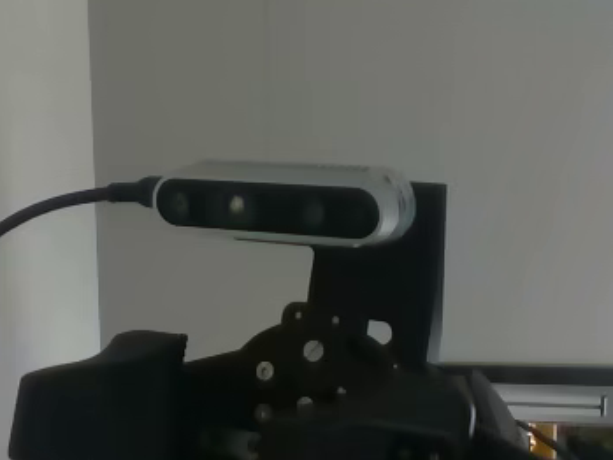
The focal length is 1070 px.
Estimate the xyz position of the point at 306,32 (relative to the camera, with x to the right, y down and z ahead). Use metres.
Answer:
(0.000, -0.168, 0.922)

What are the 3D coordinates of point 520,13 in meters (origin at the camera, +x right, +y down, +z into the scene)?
(0.179, -0.181, 0.921)

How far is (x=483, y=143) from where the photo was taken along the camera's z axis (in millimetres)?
936

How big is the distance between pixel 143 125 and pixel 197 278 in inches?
5.55

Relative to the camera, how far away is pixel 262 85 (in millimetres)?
927

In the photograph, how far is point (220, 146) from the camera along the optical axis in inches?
36.58

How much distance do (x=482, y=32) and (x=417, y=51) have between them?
56 millimetres

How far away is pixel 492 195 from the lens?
3.087 feet

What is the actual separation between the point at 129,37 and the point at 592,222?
1.411ft

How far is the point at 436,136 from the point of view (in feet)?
3.064

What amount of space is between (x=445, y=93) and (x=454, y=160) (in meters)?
0.058

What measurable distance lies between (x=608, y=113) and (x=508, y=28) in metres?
0.112

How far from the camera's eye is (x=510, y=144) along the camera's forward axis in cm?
93.6

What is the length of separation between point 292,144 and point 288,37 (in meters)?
0.091

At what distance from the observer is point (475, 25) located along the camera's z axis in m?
0.922

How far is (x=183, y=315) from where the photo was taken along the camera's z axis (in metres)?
0.921

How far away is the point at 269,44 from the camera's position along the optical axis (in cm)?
92.3

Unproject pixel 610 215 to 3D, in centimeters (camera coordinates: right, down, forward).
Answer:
(26.1, -1.2, 94.4)
